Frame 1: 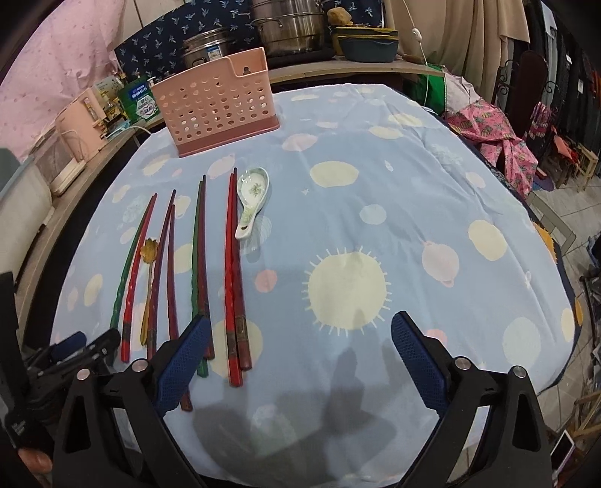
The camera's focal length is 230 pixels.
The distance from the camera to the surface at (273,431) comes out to 11.4 centimeters.
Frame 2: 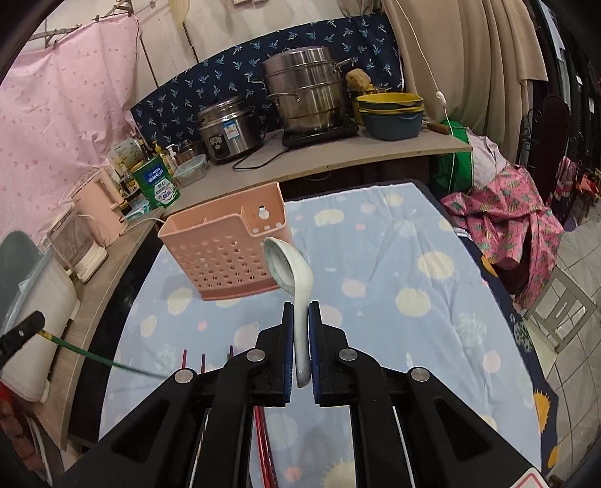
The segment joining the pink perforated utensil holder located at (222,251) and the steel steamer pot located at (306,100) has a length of 62.9 centimeters.
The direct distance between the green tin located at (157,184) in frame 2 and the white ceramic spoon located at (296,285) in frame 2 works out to 78.2 centimeters.
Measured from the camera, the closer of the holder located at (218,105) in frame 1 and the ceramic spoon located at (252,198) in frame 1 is the ceramic spoon.
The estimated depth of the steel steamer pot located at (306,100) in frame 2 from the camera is 65.8 centimeters.
